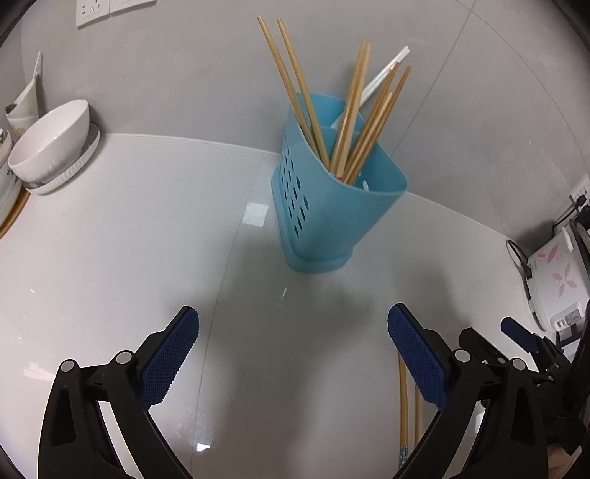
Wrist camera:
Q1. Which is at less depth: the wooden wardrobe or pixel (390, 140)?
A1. can't see any wooden wardrobe

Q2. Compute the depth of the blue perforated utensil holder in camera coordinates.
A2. 0.172 metres

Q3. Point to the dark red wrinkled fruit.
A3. not found

